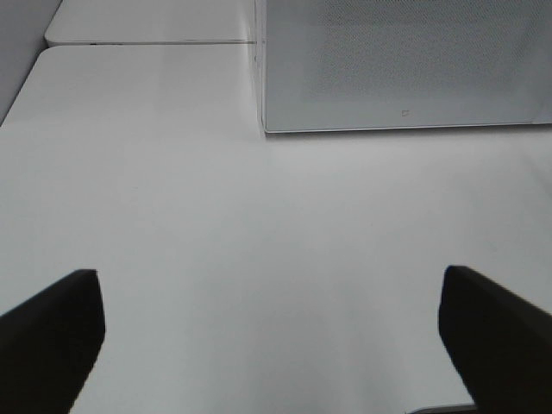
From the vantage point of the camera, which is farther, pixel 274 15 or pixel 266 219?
pixel 266 219

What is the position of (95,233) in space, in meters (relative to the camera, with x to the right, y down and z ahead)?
(-0.182, 0.046, 0.436)

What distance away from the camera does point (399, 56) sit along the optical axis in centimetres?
44.4

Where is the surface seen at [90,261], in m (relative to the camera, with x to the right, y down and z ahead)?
(-0.177, 0.071, 0.414)

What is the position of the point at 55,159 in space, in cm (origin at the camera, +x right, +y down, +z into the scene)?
(-25.7, -3.3, 50.4)

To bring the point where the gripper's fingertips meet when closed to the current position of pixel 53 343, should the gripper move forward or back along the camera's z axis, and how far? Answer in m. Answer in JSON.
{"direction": "back", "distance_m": 0.025}

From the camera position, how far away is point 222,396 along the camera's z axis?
1.103ft

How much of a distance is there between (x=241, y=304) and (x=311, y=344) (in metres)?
0.071

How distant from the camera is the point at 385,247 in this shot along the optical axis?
427mm

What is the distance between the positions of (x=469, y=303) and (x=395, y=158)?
42.0 cm

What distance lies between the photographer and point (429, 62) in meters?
0.452

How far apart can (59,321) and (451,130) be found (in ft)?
1.743

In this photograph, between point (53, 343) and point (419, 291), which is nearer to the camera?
point (53, 343)

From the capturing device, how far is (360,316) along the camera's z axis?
1.249ft

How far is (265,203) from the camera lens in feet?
1.524

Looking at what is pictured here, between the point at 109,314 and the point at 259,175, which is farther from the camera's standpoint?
the point at 259,175

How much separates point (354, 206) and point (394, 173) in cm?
7.1

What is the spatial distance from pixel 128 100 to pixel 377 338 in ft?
1.424

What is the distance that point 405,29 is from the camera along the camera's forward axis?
0.422 metres

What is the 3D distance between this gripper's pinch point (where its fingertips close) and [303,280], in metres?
0.289

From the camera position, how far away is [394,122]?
0.515 m

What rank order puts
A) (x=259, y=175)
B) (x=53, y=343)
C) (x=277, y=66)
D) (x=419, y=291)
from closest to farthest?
(x=53, y=343)
(x=419, y=291)
(x=277, y=66)
(x=259, y=175)

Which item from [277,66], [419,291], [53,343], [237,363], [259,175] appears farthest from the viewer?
[259,175]

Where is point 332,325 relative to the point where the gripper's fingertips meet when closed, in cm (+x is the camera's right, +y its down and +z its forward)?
(5.1, 8.9, 25.4)

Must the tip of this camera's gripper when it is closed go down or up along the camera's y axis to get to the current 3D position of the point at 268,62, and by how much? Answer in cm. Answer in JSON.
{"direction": "up", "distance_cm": 16.3}

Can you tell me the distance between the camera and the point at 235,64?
0.639 metres

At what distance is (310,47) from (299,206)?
0.165 m
